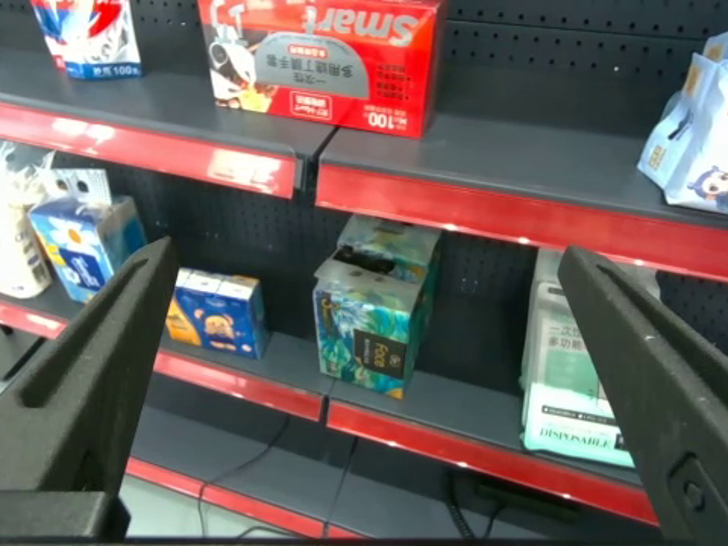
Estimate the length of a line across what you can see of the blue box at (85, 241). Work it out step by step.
Actual size: about 14.6 cm
Edges: (51, 259), (136, 216)
Size in pixels = sqrt((136 - 51)^2 + (259 - 216)^2) = 95 px
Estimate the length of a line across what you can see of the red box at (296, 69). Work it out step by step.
Actual size: about 23.1 cm
Edges: (211, 69), (436, 69)
Size in pixels = 436 - 211 = 225 px
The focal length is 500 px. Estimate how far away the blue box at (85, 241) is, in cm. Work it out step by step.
Depth = focal length * actual size / size in pixels = 500 * 14.6 / 95 = 76.8 cm
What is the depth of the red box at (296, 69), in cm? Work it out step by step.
Depth = focal length * actual size / size in pixels = 500 * 23.1 / 225 = 51.3 cm
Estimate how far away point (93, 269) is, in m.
0.758
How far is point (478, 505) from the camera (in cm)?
94.3
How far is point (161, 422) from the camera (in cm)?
103.5
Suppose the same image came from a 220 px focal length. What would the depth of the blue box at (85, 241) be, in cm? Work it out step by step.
Depth = focal length * actual size / size in pixels = 220 * 14.6 / 95 = 33.8 cm
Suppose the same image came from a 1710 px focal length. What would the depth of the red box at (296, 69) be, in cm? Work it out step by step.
Depth = focal length * actual size / size in pixels = 1710 * 23.1 / 225 = 175.6 cm
